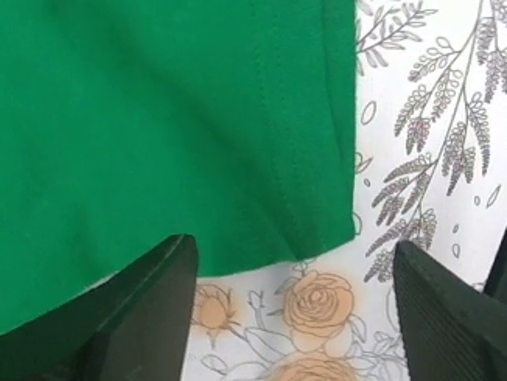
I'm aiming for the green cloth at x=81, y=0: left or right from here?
Left
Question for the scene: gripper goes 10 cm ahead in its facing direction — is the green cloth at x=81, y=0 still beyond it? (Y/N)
N
